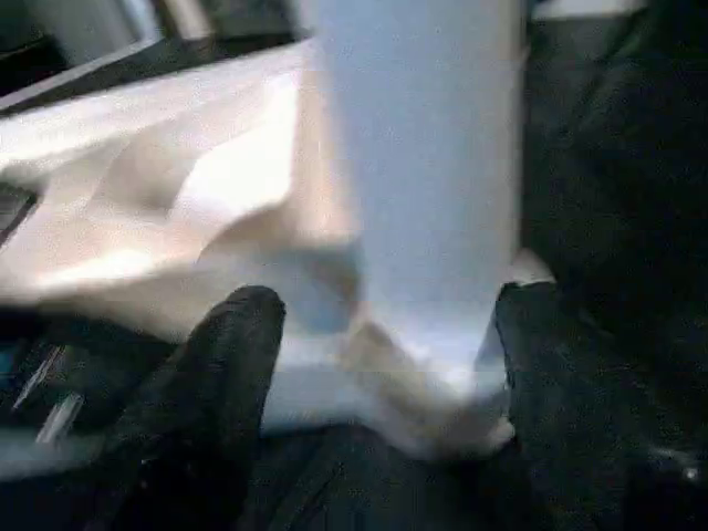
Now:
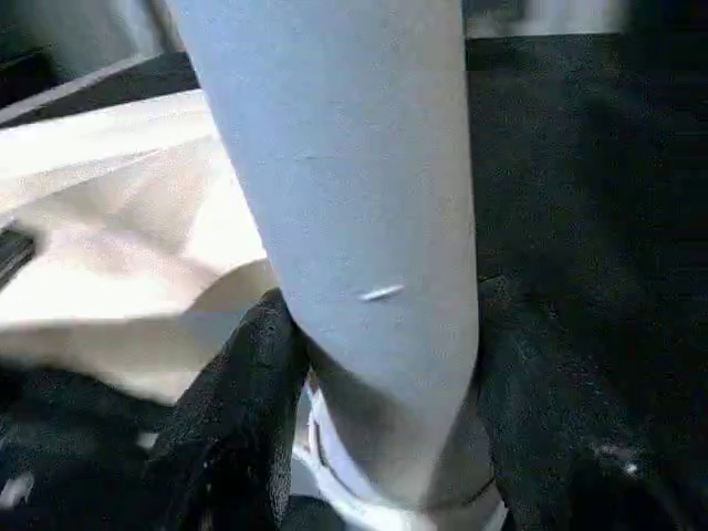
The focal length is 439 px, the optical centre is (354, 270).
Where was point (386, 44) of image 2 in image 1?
moved
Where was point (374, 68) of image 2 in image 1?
moved
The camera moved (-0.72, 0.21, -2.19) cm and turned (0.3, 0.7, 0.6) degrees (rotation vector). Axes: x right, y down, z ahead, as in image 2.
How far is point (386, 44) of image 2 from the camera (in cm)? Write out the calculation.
Same point in image 1: it moved, so can't triangulate
Depth ~ 5.5 cm
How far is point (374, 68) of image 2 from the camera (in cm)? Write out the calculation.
Same point in image 1: it moved, so can't triangulate
Depth ~ 5.5 cm
